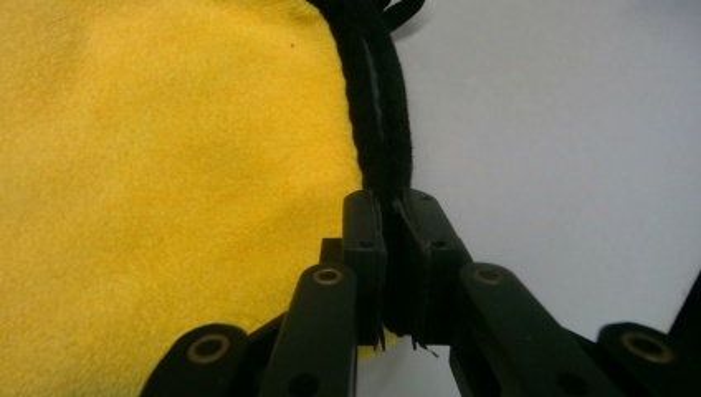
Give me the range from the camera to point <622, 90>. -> 185 mm
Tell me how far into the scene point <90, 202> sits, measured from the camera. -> 100 mm
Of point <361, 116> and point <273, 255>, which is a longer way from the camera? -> point <361, 116>
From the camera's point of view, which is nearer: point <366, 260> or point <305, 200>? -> point <366, 260>
